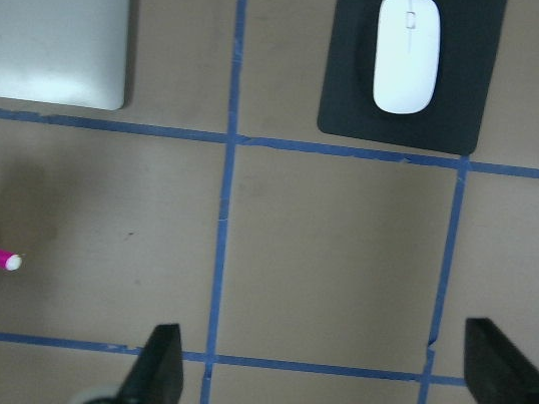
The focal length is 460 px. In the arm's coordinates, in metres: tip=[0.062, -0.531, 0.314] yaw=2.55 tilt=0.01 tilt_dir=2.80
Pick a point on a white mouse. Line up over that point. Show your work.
White mouse: pixel (407, 55)
Spot straight below the gripper: (294, 192)
Gap right in the image ≈ 0.104 m
Gap up in the image ≈ 0.132 m
Image right, in the arm's axes = (cos(yaw), sin(yaw)) = (cos(2.55), sin(2.55)) = (-0.830, 0.558)
Image up, in the arm's axes = (-sin(yaw), cos(yaw)) = (-0.558, -0.830)
Move = gap right × image right + gap up × image up = 0.104 × (-0.830, 0.558) + 0.132 × (-0.558, -0.830) = (-0.160, -0.052) m
Target = tip + move = (0.062, -0.531) + (-0.160, -0.052) = (-0.098, -0.583) m
Length of the move = √((-0.160)² + (-0.052)²) = 0.168 m
Lined up already (within 0.02 m)? 0.168 ≥ 0.02, so no
